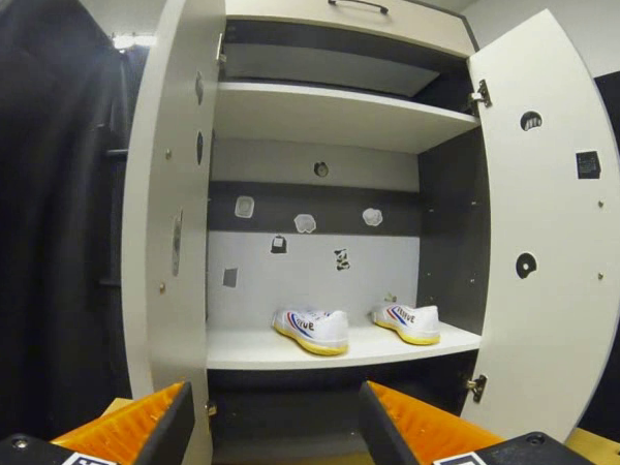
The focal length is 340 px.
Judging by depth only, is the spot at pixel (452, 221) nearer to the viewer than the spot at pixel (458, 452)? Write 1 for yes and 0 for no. 0
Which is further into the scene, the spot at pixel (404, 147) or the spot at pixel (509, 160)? In terms of distance to the camera, between the spot at pixel (404, 147) and the spot at pixel (509, 160) the larger belongs to the spot at pixel (404, 147).
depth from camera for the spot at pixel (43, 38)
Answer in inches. From where the picture was taken, the spot at pixel (43, 38) is about 17.1 in away.
